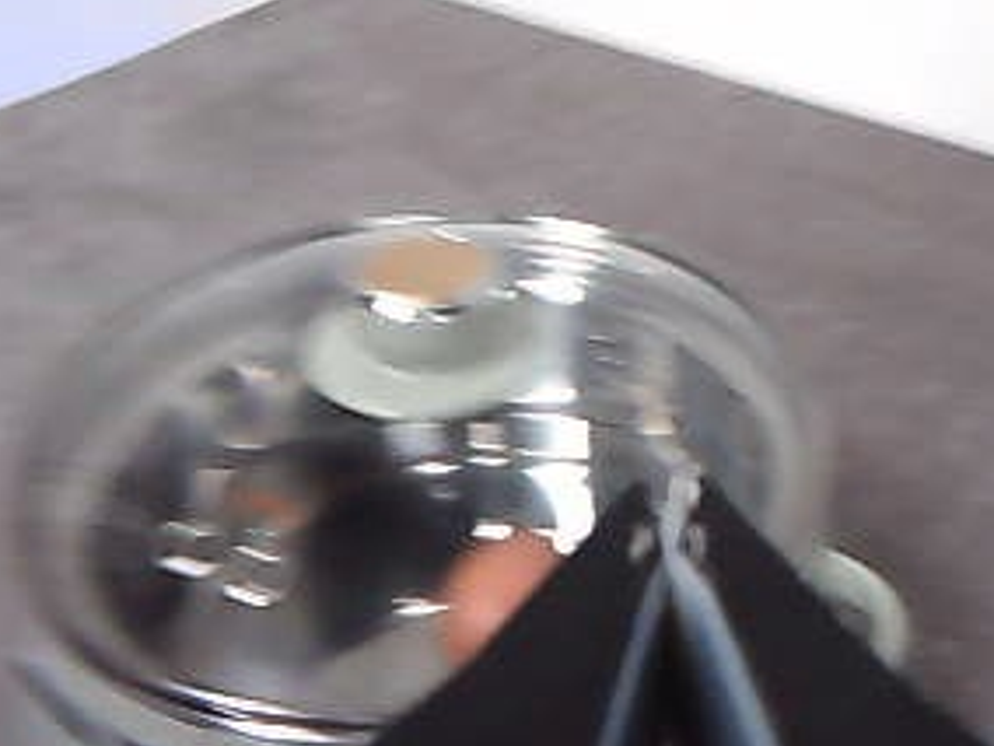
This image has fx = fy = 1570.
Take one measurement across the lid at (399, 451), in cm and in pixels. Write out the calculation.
Actual span ~ 23.2 cm
Edge pixels: (37, 599), (744, 312)
Apparent span = sqrt((744 - 37)**2 + (599 - 312)**2) = 763 px
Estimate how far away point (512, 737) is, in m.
0.086
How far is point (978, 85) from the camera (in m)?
0.918
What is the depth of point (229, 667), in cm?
52.3
